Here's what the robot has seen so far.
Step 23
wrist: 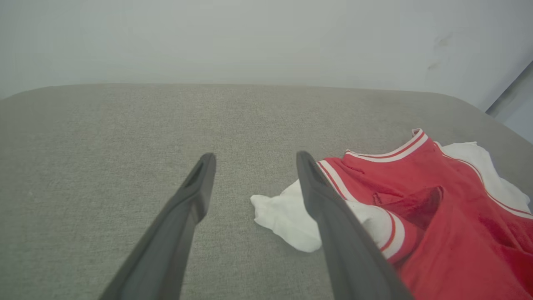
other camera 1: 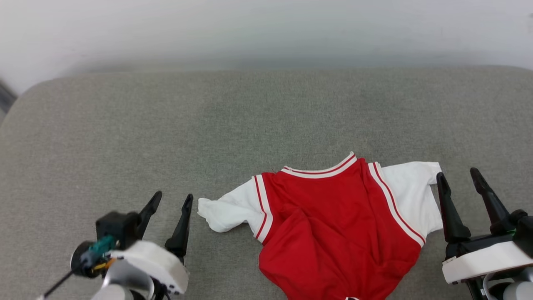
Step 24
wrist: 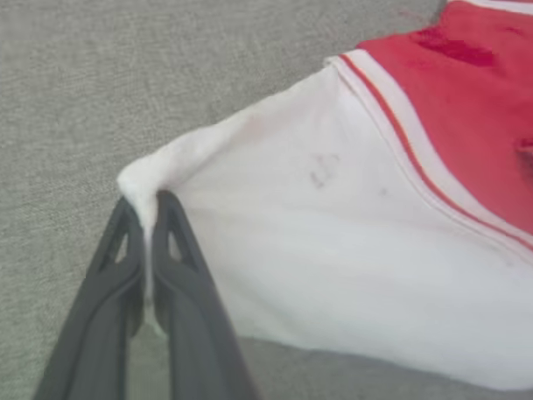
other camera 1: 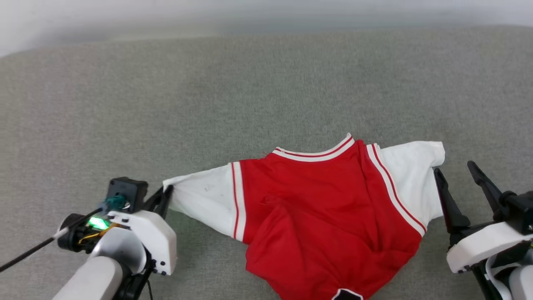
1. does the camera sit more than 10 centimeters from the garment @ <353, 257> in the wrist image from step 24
Yes
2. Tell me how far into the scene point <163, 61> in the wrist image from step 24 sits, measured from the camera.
16.7 centimeters.
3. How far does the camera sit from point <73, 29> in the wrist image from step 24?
The depth is 16.6 centimeters.
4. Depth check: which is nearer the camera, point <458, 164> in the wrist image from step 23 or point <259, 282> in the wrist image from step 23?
Point <259, 282> in the wrist image from step 23 is the nearer one.
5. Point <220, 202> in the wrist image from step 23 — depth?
Point <220, 202> in the wrist image from step 23 sits about 20.8 centimeters away.
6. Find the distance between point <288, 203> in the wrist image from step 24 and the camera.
That's 14.5 centimeters.
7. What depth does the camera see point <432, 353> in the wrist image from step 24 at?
14.4 centimeters or so.
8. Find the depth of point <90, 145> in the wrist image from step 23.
It's roughly 24.3 centimeters from the lens.
